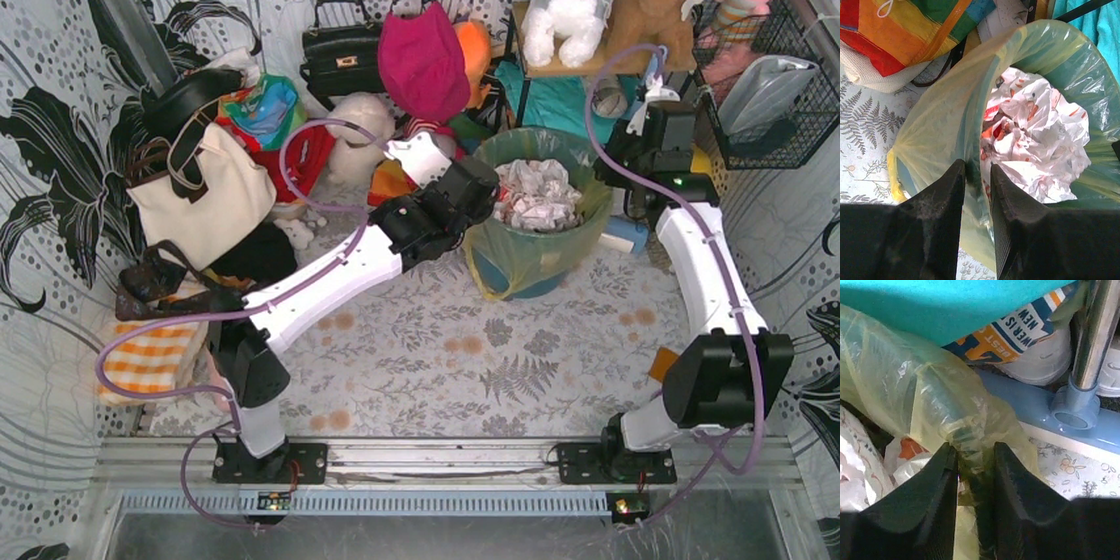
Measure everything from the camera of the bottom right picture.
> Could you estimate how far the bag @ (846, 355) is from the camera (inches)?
7.0 inches
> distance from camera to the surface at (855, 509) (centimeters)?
18.8 centimeters
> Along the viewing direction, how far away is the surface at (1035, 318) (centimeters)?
18.0 centimeters
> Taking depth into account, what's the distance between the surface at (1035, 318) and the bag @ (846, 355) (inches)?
3.9 inches
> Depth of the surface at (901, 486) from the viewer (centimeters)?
9.6 centimeters
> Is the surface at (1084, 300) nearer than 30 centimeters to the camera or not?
yep
